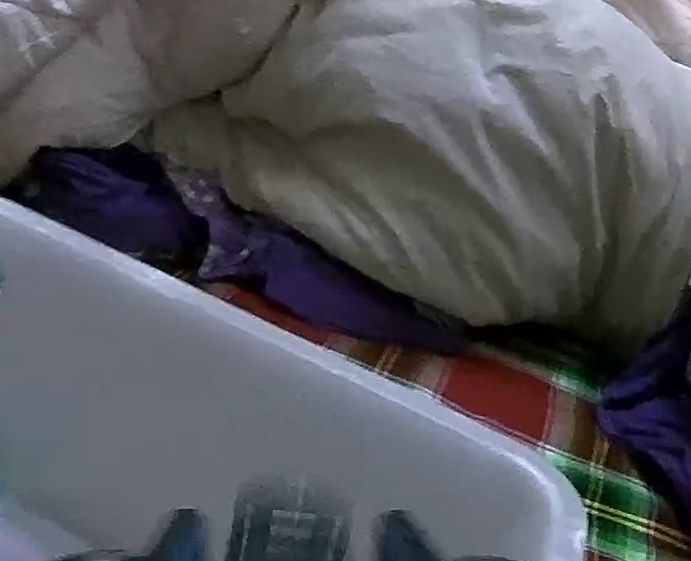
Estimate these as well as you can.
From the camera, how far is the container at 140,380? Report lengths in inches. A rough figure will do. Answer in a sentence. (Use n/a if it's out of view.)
I'd estimate 11in.

